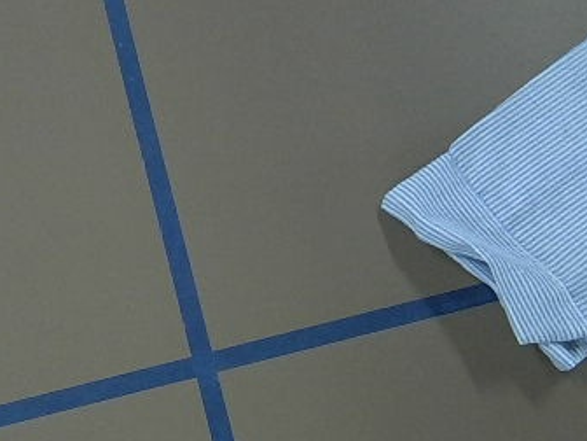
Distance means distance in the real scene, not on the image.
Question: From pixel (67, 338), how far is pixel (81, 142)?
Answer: Around 3.7 inches.

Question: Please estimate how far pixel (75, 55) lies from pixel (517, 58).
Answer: Around 8.5 inches.

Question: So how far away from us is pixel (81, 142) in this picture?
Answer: Around 15.3 inches.

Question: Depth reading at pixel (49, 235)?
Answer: Around 14.9 inches.

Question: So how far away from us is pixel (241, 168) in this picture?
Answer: Around 15.5 inches.

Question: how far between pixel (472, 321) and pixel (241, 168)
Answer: Around 5.1 inches.

